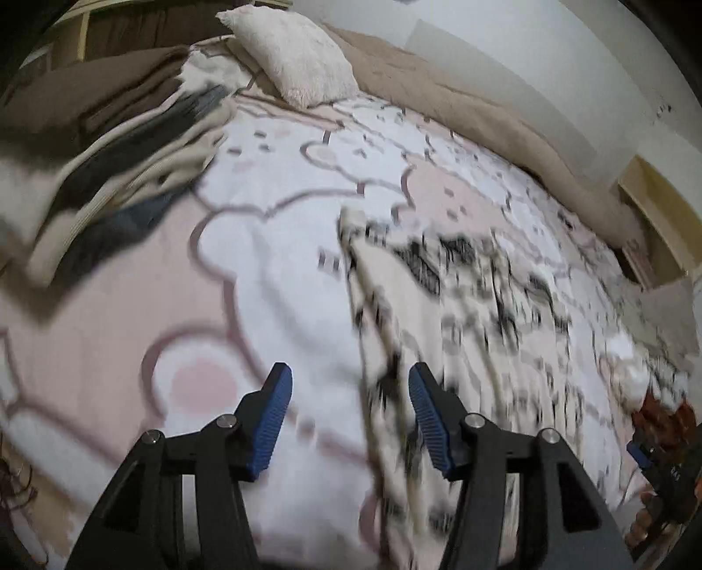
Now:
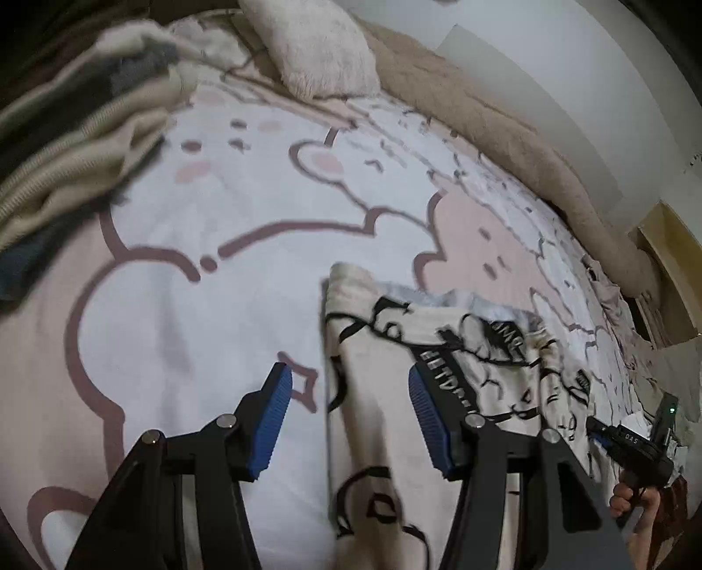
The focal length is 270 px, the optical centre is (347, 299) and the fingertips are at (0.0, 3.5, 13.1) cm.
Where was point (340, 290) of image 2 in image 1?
[346, 221]
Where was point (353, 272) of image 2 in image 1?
[353, 212]
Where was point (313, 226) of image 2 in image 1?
[325, 193]
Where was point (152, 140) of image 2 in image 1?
[217, 146]
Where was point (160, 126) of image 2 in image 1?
[222, 137]
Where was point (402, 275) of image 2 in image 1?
[384, 214]
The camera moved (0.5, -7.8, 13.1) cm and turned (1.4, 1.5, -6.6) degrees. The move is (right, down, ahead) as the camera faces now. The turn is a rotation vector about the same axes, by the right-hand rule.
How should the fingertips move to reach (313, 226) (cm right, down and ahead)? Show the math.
Match in image 1: (325, 193)
Lens distortion: too large to triangulate
Estimated depth ~ 21.4 cm
Right of the camera ~ -2.8 cm
Down from the camera ~ -5.9 cm
Offset = (right, down, depth) - fingertips = (-2.8, -5.9, 21.4) - (0.0, 3.5, 13.1) = (-2.8, -9.4, 8.3) cm
Between the fingers? no
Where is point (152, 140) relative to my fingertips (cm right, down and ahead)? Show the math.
Match in image 1: (217, 146)
Lens distortion: too large to triangulate
Estimated depth ~ 14.4 cm
Right of the camera ~ -15.7 cm
Down from the camera ~ -12.7 cm
Offset = (right, down, depth) - fingertips = (-15.7, -12.7, 14.4) - (0.0, 3.5, 13.1) = (-15.7, -16.2, 1.3) cm
Between the fingers? no
